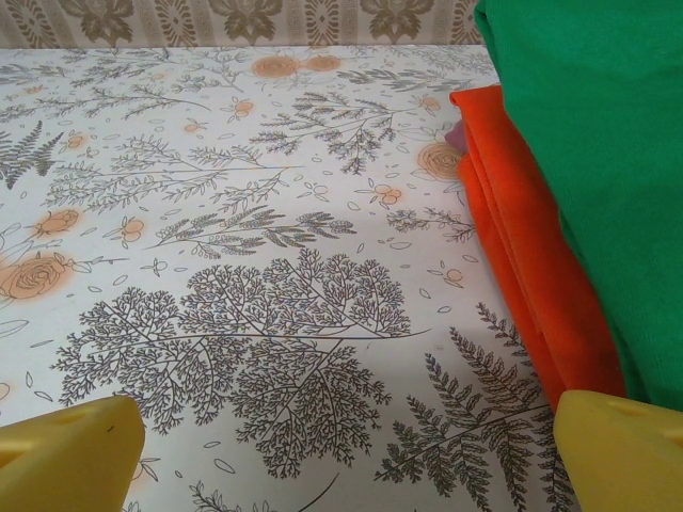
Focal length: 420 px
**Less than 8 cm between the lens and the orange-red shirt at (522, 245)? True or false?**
False

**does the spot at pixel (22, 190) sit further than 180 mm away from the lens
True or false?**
True

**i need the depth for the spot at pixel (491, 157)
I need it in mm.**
It's about 181 mm away.

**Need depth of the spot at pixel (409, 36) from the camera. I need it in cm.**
Looks like 39.7 cm.

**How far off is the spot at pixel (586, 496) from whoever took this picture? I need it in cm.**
It's 8.5 cm away.

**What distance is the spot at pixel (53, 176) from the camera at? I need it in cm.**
Around 26.0 cm.

